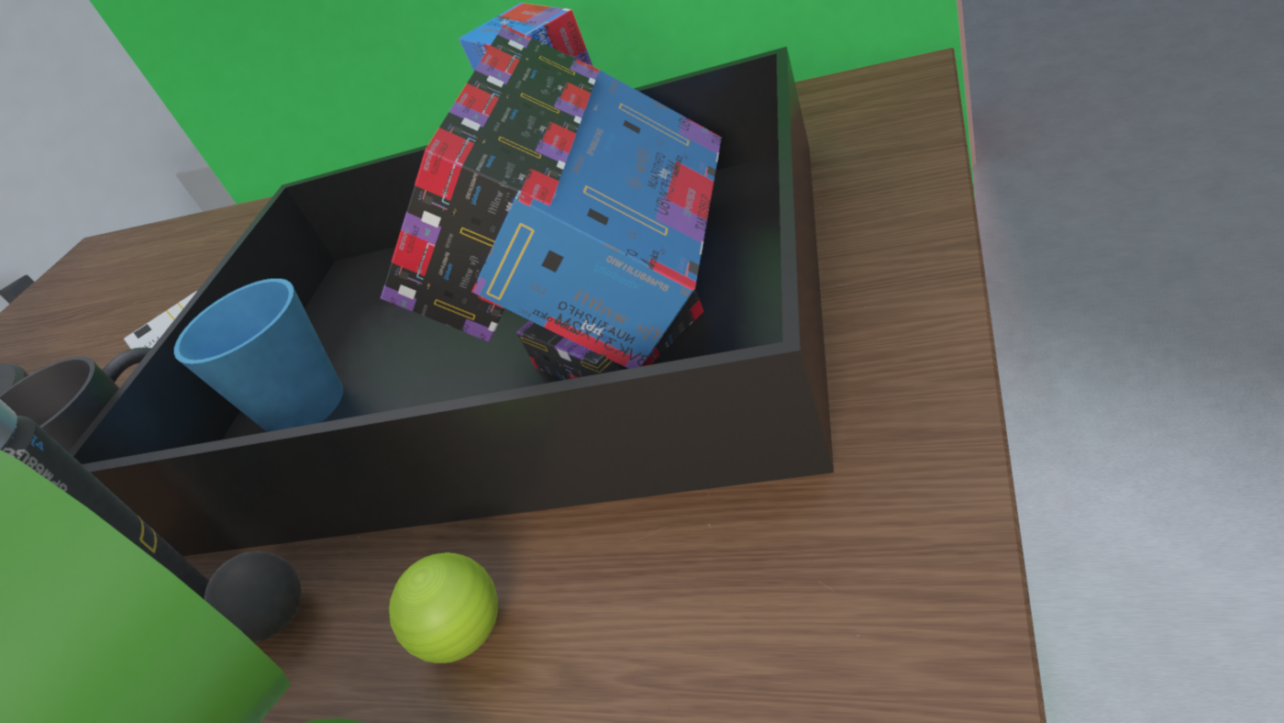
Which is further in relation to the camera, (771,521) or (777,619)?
(771,521)

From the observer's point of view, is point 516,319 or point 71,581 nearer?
point 71,581

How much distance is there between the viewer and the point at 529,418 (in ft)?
1.26

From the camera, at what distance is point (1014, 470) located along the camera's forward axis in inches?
54.36

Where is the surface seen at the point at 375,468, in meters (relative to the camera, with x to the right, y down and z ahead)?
(-0.130, 0.052, 0.419)

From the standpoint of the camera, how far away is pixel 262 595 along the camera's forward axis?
400 mm

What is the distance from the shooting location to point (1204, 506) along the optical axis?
1235 millimetres

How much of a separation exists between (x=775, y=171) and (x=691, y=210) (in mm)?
145

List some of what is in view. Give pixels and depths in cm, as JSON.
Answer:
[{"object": "ball", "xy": [256, 594], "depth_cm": 39.8}]

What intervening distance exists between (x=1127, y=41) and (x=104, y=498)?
252.8 cm

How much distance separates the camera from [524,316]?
443 millimetres

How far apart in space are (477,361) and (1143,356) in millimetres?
1333

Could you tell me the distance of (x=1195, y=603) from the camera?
1140 millimetres

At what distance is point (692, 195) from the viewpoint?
1.586 ft

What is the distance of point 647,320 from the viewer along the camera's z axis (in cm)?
43.4

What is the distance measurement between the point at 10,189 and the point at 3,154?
0.333ft

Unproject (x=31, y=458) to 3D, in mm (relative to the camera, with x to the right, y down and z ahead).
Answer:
(-256, 41, 362)

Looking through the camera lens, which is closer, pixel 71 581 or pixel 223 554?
pixel 71 581
